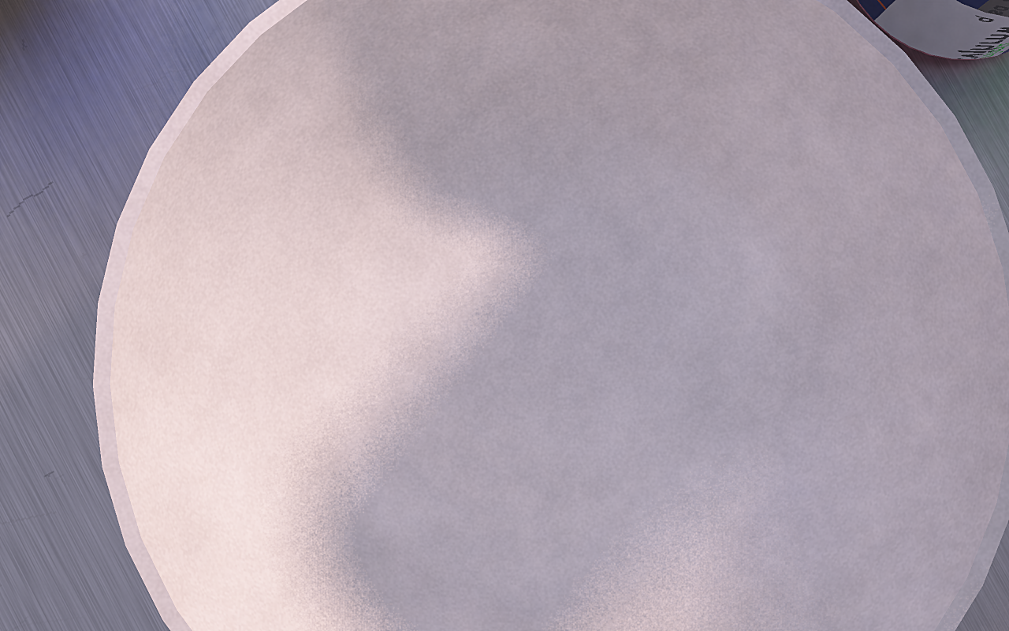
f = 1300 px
Depth-wise, the spot at pixel (575, 453) or the spot at pixel (936, 162): which comes first?
Answer:
The spot at pixel (936, 162).
Estimate the depth separation of the bowl located at (558, 326) relative to the spot at pixel (167, 158).
Answer:
Approx. 4.3 centimeters.
how far away is the spot at pixel (715, 179) from the camera in this shot
Answer:
Approx. 26.7 centimeters.
How far does the spot at pixel (909, 184) lie from the point of view of this shot?
Answer:
Approx. 24.0 centimeters.
From where this photo was taken, how far away is the spot at pixel (184, 112)?
Answer:
Approx. 22.8 centimeters.
